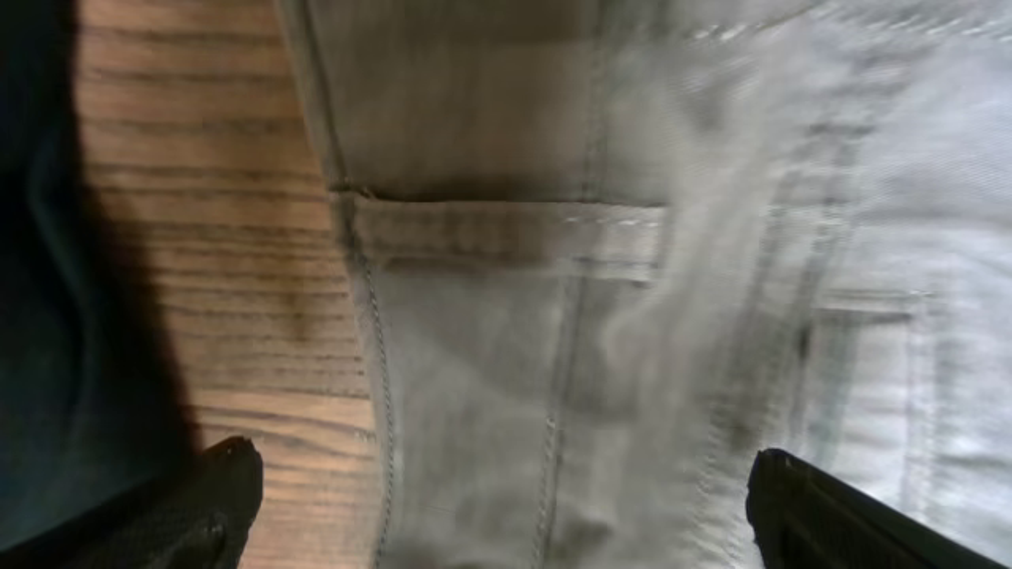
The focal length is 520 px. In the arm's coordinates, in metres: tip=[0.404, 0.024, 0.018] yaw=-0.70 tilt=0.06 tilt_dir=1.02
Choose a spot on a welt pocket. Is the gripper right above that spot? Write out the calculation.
Welt pocket: pixel (581, 239)
Spot straight below the gripper: (505, 395)
Error right in the picture ≈ 0.015 m
Error up in the picture ≈ 0.037 m
Picture right, in the arm's axes = (cos(yaw), sin(yaw)) = (cos(-0.70), sin(-0.70)) = (0.765, -0.644)
Picture up, in the arm's axes = (-sin(yaw), cos(yaw)) = (0.644, 0.765)
Move = error right · picture right + error up · picture up = 0.015 · (0.765, -0.644) + 0.037 · (0.644, 0.765) = (0.035, 0.019) m
Goal = tip + move = (0.404, 0.024) + (0.035, 0.019) = (0.439, 0.043) m
Length of the move = √(0.035² + 0.019²) = 0.040 m
Lined up (within 0.02 m)? 0.040 ≥ 0.02, so no
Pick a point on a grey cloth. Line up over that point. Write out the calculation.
Grey cloth: pixel (781, 128)
Spot straight below the gripper: (505, 395)
Error right in the picture ≈ 0.051 m
Error up in the picture ≈ 0.059 m
Picture right, in the arm's axes = (cos(yaw), sin(yaw)) = (cos(-0.70), sin(-0.70)) = (0.765, -0.644)
Picture up, in the arm's axes = (-sin(yaw), cos(yaw)) = (0.644, 0.765)
Move = error right · picture right + error up · picture up = 0.051 · (0.765, -0.644) + 0.059 · (0.644, 0.765) = (0.077, 0.012) m
Goal = tip + move = (0.404, 0.024) + (0.077, 0.012) = (0.481, 0.036) m
Length of the move = √(0.077² + 0.012²) = 0.078 m
Lined up before the move (within 0.02 m)? 0.078 ≥ 0.02, so no
